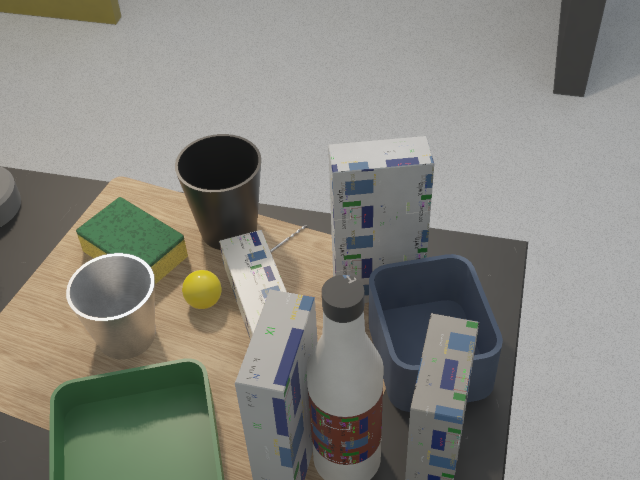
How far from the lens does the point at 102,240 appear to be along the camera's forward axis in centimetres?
92.9

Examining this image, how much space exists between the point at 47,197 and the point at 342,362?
1.723 feet

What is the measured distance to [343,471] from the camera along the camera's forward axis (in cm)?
74.4

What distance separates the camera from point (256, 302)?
2.823ft

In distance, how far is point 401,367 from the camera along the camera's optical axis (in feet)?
2.518

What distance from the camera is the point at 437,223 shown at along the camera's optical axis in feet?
6.267

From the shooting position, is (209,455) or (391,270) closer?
(209,455)

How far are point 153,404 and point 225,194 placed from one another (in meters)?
0.216

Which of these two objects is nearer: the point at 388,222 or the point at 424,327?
the point at 388,222

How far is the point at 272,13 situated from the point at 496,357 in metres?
1.891

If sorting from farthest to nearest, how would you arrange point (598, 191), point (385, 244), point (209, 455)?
point (598, 191), point (385, 244), point (209, 455)

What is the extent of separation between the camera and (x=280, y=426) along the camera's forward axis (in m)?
0.661

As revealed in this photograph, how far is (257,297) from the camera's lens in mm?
865

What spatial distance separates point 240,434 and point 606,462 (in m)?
0.927

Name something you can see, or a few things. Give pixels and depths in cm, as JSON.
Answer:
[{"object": "box", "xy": [278, 388], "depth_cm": 62.7}, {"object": "cup", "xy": [112, 297], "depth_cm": 88.3}]

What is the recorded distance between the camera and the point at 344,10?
8.168ft

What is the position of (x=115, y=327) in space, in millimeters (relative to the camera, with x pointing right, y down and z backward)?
(-189, 81, -813)

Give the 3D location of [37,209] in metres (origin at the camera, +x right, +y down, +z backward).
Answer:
(-0.325, -0.035, -1.014)
